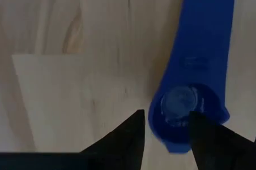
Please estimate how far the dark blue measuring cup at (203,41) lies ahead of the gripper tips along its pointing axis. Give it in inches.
Roughly 0.8in.
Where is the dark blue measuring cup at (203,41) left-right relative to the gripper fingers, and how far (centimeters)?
Maybe 2.1cm right.
